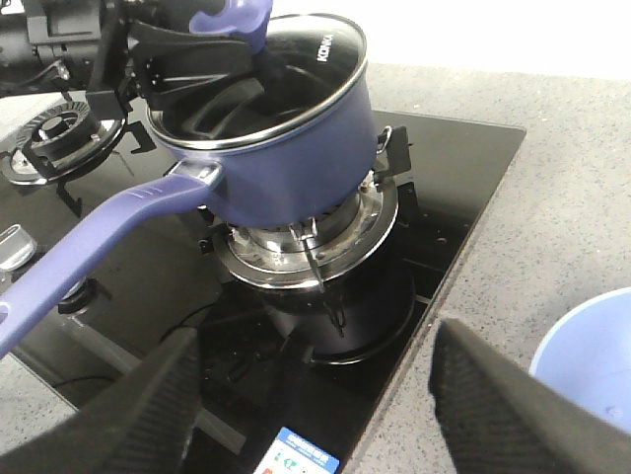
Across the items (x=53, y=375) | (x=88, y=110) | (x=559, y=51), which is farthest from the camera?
(x=88, y=110)

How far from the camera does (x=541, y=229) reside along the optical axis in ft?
1.26

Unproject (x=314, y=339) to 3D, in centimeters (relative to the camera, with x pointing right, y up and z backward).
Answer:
(-0.4, -8.5, -36.4)

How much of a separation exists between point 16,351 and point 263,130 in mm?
326

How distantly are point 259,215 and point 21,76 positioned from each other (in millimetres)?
173

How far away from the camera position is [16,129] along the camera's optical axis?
774mm

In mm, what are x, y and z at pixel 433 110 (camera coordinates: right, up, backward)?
(125, 128, -532)

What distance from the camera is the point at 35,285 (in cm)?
20.6

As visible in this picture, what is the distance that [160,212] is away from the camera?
27.7cm

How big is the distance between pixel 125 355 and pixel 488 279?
0.975ft

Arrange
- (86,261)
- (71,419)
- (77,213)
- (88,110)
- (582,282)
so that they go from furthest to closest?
(88,110)
(77,213)
(582,282)
(86,261)
(71,419)

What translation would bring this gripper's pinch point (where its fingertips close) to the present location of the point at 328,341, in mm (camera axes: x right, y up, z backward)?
(6, -53, -243)

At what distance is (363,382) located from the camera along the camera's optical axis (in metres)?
0.33

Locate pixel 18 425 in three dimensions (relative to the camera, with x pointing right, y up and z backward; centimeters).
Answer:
(-23.7, -15.6, -38.2)

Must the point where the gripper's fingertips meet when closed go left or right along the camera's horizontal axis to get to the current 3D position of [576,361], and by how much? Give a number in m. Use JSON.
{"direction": "right", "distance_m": 0.140}

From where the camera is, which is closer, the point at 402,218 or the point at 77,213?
the point at 402,218

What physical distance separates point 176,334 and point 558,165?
1.347ft

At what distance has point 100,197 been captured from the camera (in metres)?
0.58

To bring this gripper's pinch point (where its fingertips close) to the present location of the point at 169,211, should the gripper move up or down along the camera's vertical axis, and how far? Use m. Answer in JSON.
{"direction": "up", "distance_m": 0.040}

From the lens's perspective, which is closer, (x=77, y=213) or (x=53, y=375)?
(x=53, y=375)

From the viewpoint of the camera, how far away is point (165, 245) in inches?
19.10

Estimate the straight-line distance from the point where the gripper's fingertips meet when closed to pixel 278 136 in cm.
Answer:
19.6

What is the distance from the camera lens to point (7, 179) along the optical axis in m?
0.65

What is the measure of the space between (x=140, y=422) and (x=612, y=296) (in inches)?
10.01

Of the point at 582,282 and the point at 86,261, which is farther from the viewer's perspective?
the point at 582,282

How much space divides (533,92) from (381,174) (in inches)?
7.94

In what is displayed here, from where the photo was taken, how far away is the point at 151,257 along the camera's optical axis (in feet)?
1.57
